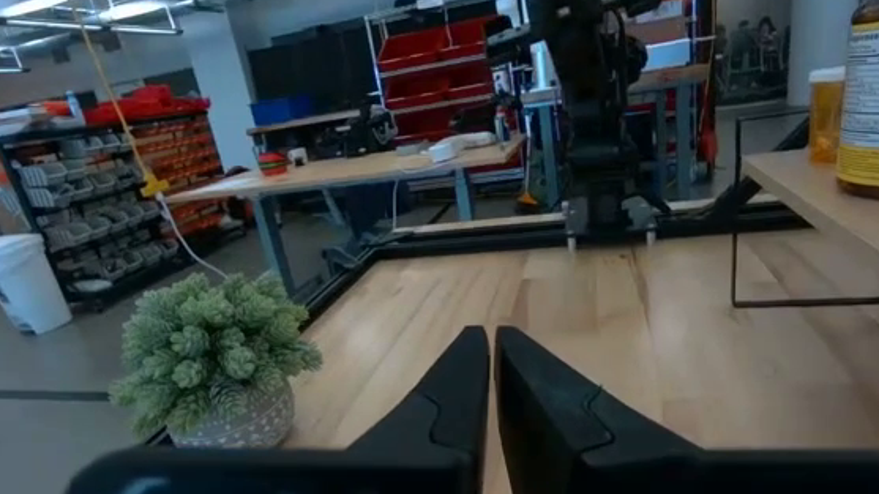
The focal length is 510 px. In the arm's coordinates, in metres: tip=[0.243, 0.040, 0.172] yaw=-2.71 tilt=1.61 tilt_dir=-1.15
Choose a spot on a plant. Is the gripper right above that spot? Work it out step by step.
Plant: pixel (215, 348)
Spot straight below the gripper: below the image
Error right in the image ≈ -0.193 m
Error up in the image ≈ 0.226 m
Image right, in the arm's axes = (cos(yaw), sin(yaw)) = (cos(-2.71), sin(-2.71)) = (-0.908, -0.418)
Image up, in the arm's axes = (-sin(yaw), cos(yaw)) = (0.418, -0.908)
Move = error right · image right + error up · image up = -0.193 · (-0.908, -0.418) + 0.226 · (0.418, -0.908) = (0.270, -0.125) m
New position = tip + move = (0.243, 0.040) + (0.270, -0.125) = (0.513, -0.085) m
Distance to move = √(0.270² + (-0.125)²) = 0.298 m
Lined up (within 0.02 m)? 0.298 ≥ 0.02, so no
